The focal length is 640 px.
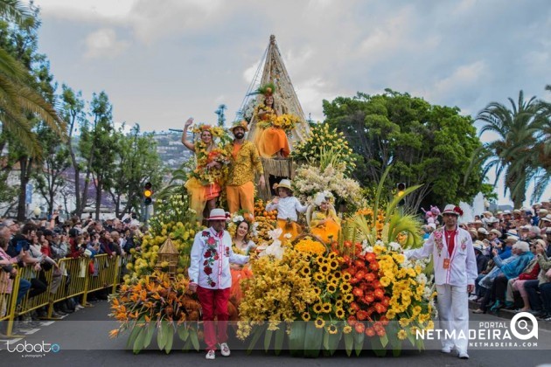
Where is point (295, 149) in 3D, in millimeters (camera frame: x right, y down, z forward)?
(515, -881, 16625)

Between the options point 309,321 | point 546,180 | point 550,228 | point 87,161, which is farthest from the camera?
point 87,161

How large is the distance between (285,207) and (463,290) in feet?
16.7

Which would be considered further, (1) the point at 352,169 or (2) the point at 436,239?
(1) the point at 352,169

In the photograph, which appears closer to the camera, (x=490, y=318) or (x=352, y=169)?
(x=490, y=318)

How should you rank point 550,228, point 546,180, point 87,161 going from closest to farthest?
point 550,228 < point 546,180 < point 87,161

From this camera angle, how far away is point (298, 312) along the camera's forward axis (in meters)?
8.26

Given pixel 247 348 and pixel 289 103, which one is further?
pixel 289 103

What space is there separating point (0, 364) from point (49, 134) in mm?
28505

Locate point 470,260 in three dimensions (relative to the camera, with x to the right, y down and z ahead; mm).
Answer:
(2722, 1083, 8891)

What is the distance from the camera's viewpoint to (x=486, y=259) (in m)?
15.8

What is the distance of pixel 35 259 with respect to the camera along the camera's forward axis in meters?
11.0

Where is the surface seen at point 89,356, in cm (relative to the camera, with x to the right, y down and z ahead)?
(-247, 231, 846)

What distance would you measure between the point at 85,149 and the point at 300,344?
37151mm

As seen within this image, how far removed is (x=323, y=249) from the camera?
8719 millimetres

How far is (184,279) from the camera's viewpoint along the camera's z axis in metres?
8.92

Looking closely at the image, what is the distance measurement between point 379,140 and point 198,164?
32876mm

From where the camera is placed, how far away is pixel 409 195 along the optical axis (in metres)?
44.3

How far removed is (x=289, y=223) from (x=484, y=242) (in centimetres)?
605

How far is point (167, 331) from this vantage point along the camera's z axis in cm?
850

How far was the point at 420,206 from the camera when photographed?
51094 millimetres

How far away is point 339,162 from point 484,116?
20115 mm

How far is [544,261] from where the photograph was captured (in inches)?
481
